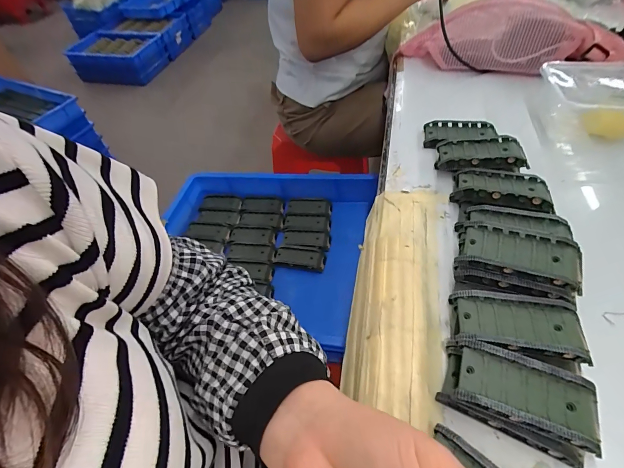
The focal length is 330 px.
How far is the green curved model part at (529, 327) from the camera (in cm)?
26.6
